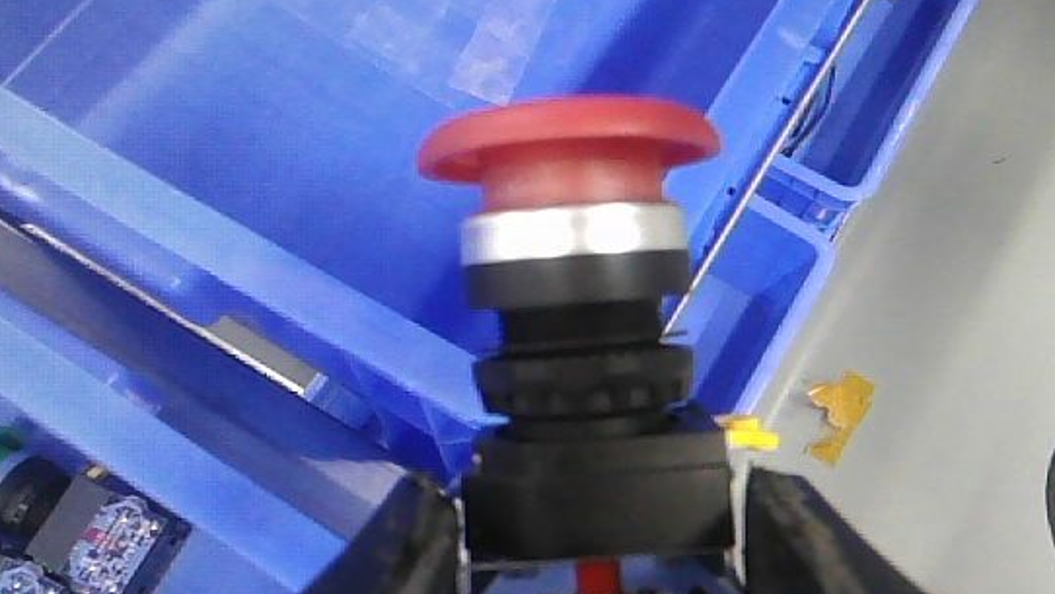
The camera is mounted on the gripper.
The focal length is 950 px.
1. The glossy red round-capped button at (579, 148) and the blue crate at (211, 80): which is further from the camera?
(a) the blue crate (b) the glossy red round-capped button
a
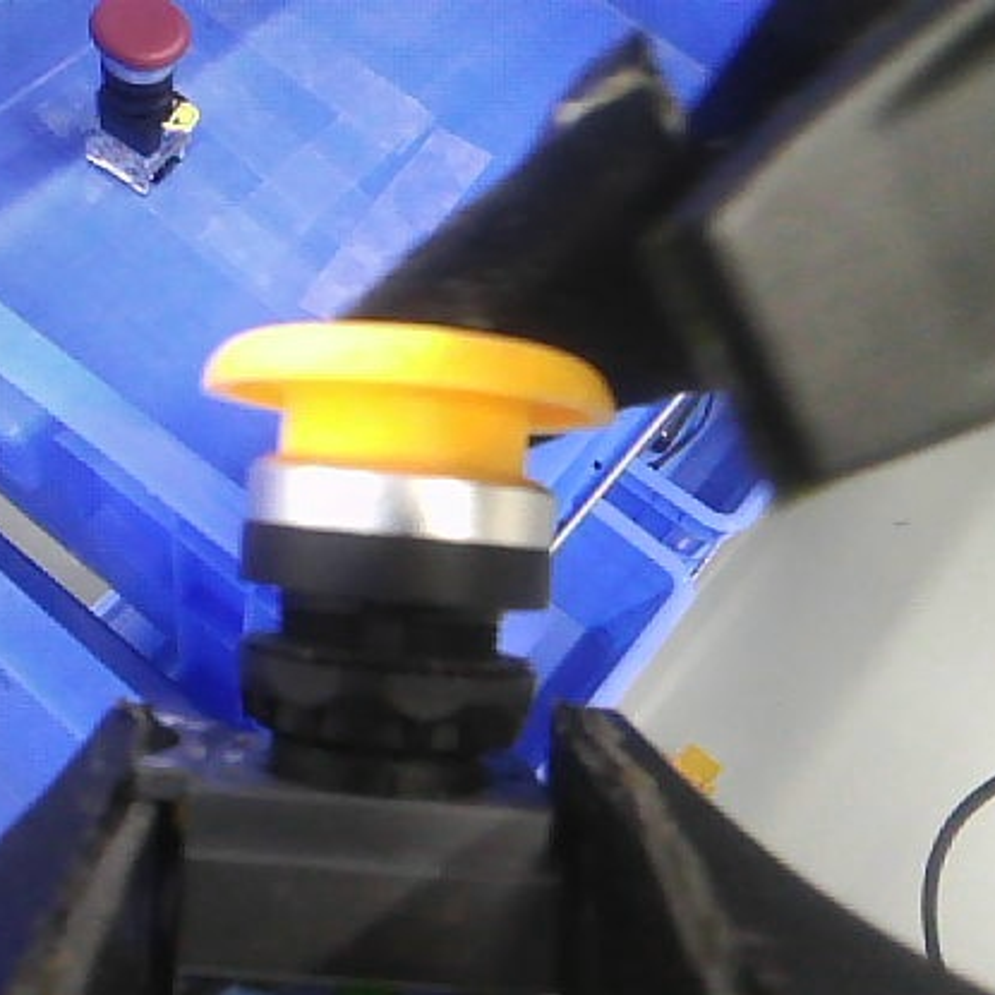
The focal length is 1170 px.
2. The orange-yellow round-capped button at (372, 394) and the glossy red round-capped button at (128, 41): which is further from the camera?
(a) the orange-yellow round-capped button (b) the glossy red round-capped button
b
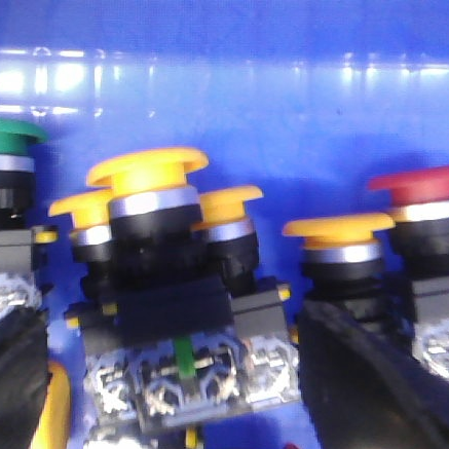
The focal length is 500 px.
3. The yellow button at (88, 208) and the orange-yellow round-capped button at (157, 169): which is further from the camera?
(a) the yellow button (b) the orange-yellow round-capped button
a
